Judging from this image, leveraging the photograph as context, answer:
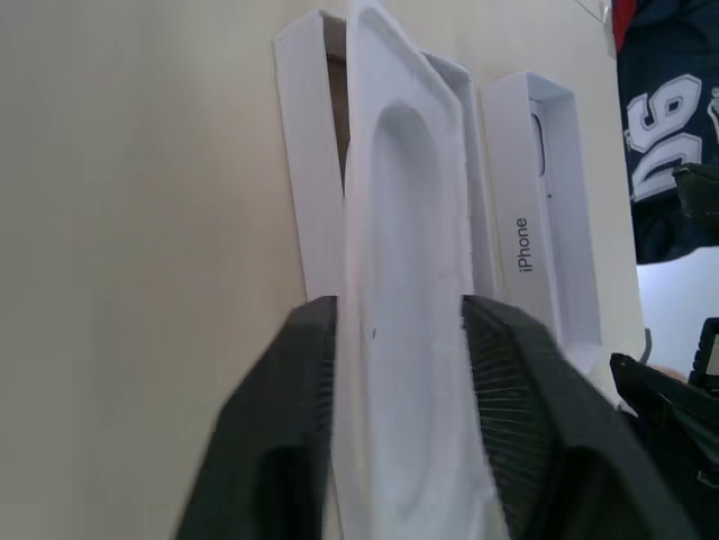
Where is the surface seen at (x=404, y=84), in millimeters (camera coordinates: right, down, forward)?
(15, -62, 147)

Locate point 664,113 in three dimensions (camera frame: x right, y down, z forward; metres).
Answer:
(0.556, -0.290, 0.799)

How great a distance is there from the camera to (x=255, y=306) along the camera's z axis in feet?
0.44

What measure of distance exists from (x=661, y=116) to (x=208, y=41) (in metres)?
0.93

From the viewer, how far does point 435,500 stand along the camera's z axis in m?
0.15

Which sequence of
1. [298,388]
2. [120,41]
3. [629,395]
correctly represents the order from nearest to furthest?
[298,388] → [120,41] → [629,395]

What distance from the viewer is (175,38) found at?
0.12m

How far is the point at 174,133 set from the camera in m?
0.12

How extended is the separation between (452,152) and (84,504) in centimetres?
16.2

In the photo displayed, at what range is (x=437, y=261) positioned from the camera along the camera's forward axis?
166mm

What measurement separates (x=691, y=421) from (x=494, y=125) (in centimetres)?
18.9

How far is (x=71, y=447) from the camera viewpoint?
9.7cm

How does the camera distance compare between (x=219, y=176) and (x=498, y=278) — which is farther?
(x=498, y=278)

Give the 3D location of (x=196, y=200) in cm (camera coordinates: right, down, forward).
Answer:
(-4.6, -2.0, 12.3)

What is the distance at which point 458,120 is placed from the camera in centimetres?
18.9

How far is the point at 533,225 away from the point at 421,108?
0.461 ft

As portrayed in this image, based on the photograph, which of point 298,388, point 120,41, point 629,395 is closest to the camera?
point 298,388

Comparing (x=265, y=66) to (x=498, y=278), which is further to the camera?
(x=498, y=278)

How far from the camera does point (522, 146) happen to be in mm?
264

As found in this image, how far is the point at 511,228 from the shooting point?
0.27 m

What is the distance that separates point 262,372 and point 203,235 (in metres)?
0.07

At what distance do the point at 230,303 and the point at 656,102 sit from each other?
0.94m

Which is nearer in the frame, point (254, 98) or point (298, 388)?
point (298, 388)
